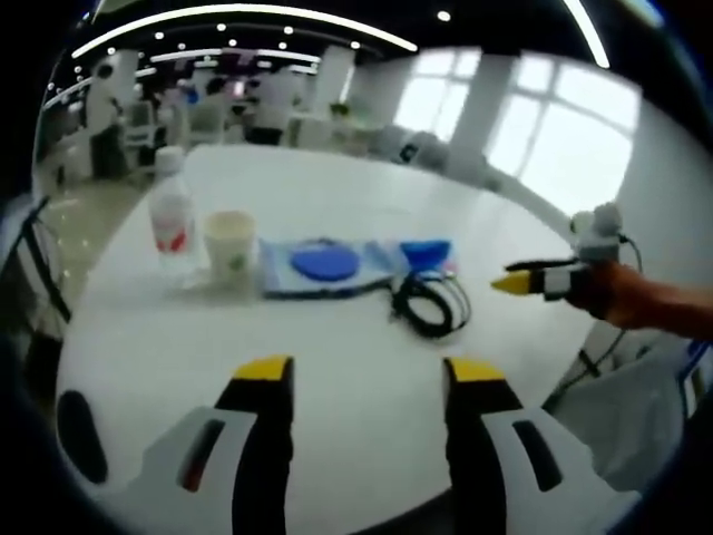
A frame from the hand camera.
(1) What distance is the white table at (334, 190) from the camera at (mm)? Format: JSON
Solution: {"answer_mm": 647}
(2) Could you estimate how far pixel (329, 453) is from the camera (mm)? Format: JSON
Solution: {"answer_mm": 159}
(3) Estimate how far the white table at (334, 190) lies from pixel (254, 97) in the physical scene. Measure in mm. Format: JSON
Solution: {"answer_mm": 2287}
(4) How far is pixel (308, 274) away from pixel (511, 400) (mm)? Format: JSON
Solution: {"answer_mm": 297}
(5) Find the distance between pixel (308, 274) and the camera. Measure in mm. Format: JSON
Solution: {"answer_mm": 327}
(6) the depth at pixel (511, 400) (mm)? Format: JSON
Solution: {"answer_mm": 65}
